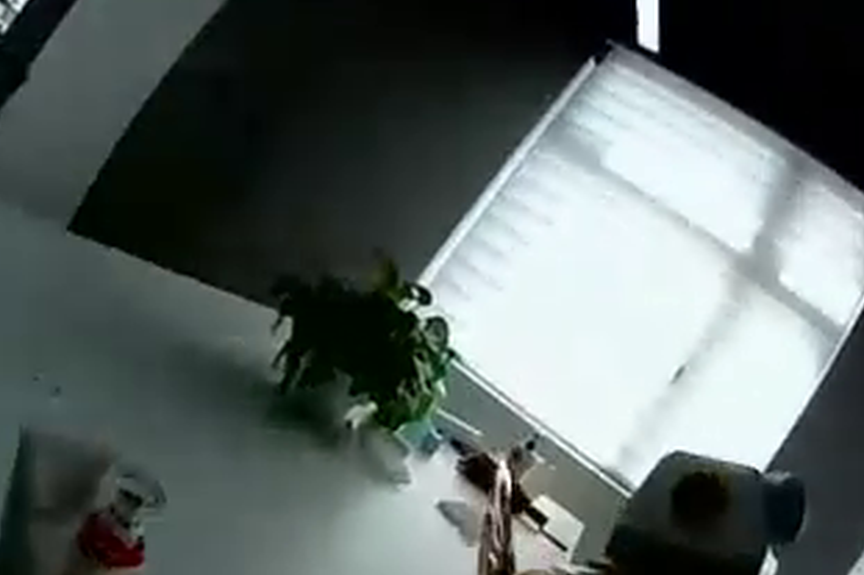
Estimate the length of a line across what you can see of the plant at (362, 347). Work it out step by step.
Actual size ≈ 28.8 cm
Opposite edges: (351, 288), (377, 425)
Size in the image = √((377 − 351)² + (425 − 288)²) = 139 px
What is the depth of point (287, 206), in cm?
290.9
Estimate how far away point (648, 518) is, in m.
0.25
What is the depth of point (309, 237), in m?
2.85
